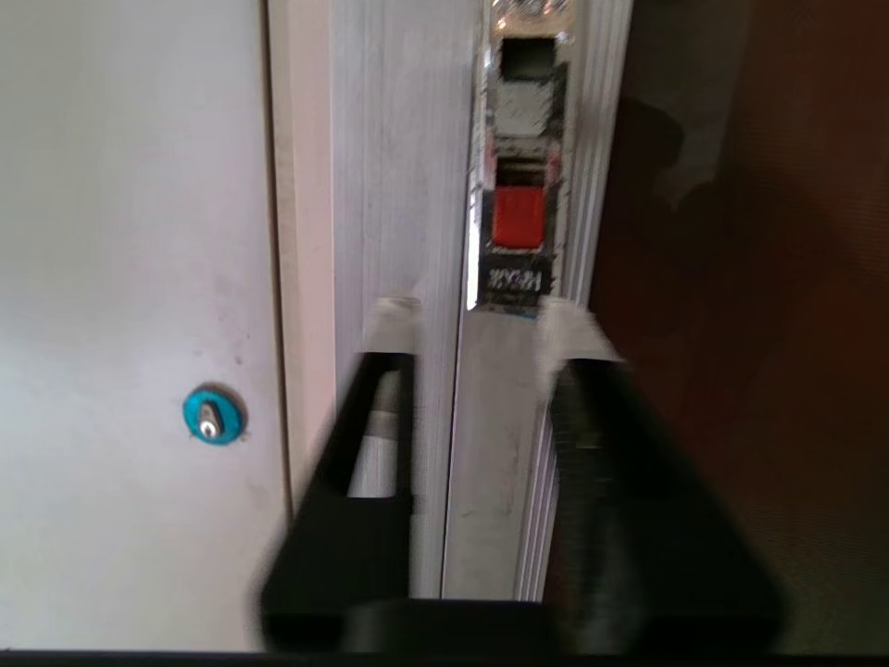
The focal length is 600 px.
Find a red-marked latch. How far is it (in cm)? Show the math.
Position in the image: (519, 216)
Edges: (519, 186), (519, 249)
Size in pixels = 249 - 186 = 63 px
Actual size ≈ 1.4 cm
Depth = focal length × actual size / size in pixels = 600 × 1.4 / 63 = 13.3 cm
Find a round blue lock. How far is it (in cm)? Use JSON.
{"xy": [213, 415], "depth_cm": 46.1}
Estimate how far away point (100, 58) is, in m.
0.38
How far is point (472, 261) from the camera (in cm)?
14.1
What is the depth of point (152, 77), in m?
0.38
